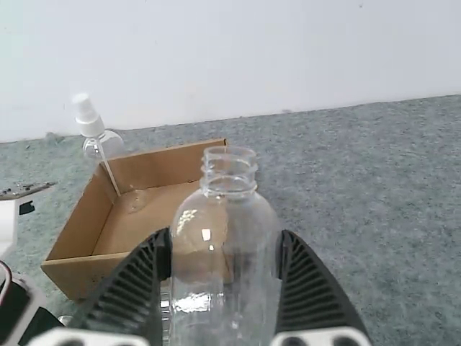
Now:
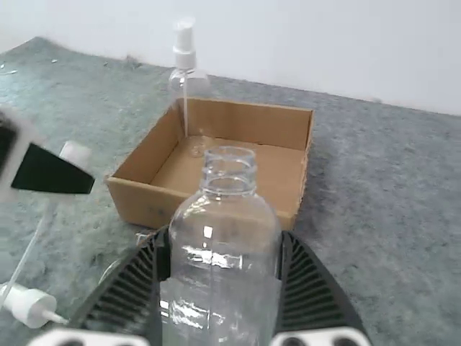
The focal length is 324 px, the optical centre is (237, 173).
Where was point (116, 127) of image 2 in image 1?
[49, 207]
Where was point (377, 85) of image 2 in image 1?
[281, 98]
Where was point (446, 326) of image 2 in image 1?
[384, 296]
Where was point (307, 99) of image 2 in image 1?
[226, 127]
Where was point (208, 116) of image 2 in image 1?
[134, 170]
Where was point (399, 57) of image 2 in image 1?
[290, 70]
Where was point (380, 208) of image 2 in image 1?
[307, 208]
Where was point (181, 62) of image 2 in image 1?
[89, 131]
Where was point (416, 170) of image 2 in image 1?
[331, 164]
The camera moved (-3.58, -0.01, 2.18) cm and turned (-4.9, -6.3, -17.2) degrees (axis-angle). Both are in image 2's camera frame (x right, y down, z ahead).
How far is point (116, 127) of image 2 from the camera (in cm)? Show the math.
Match in image 1: (49, 207)
Lens distortion: small
With the camera's turn undone = (49, 207) rotated by (4.9, 6.3, 17.2) degrees = (96, 130)
Disparity in x = 96 - 116 = -20 px
Pixels from centre = 96 - 237 = -141 px
Depth = (focal length * move right - pixels from centre * move ahead) / disparity = (324 * (-3.58) - (-141) * 2.18) / (-20) = (-1159.92 - (-307.38)) / (-20) = -852.54 / (-20) = 42.6 cm
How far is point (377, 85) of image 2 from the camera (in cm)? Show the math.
Match in image 1: (281, 98)
Lens distortion: small
With the camera's turn undone = (281, 98) rotated by (4.9, 6.3, 17.2) degrees = (345, 89)
Disparity in x = 345 - 377 = -32 px
Pixels from centre = 345 - 237 = 108 px
Depth = (focal length * move right - pixels from centre * move ahead) / disparity = (324 * (-3.58) - 108 * 2.18) / (-32) = (-1159.92 - 235.44) / (-32) = -1395.36 / (-32) = 43.6 cm
